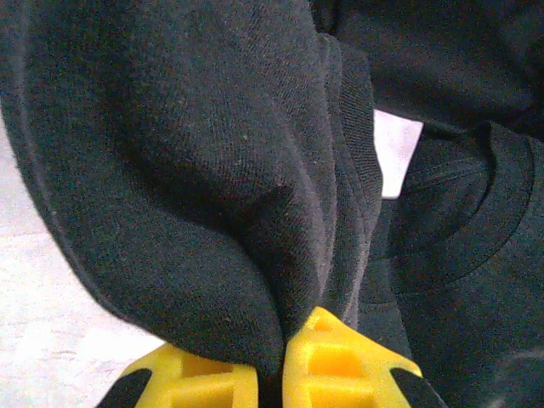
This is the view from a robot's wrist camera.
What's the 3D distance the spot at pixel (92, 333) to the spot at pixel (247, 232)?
23.0 centimeters
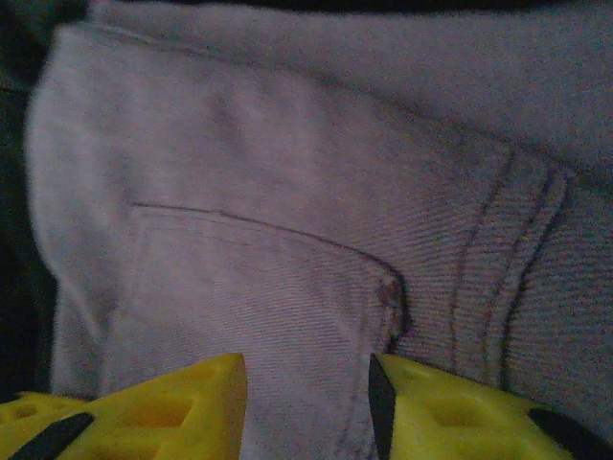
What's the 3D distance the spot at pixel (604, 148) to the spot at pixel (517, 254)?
2.6 centimeters
